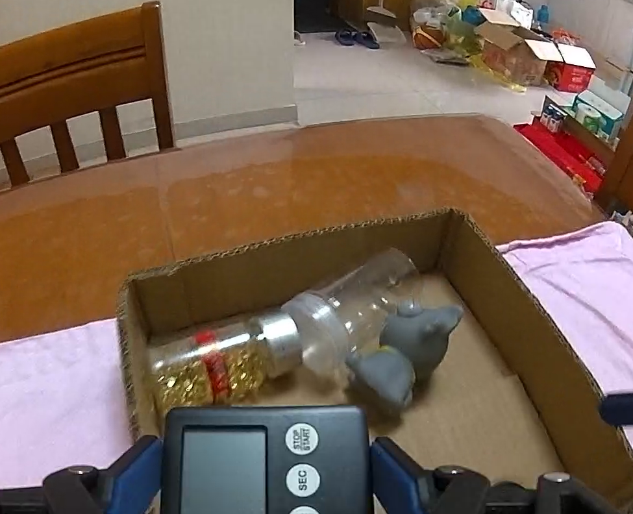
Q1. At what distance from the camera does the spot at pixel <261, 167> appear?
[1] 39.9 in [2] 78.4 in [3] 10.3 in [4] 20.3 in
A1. 4

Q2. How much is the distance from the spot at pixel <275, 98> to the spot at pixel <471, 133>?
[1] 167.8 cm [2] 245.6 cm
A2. 1

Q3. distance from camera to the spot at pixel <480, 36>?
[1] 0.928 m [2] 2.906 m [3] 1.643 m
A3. 2

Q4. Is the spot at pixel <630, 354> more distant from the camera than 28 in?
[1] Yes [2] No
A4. 2

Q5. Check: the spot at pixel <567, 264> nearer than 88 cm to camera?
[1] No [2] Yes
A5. 2

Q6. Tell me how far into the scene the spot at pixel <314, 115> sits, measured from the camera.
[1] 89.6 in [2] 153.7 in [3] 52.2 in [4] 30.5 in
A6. 1

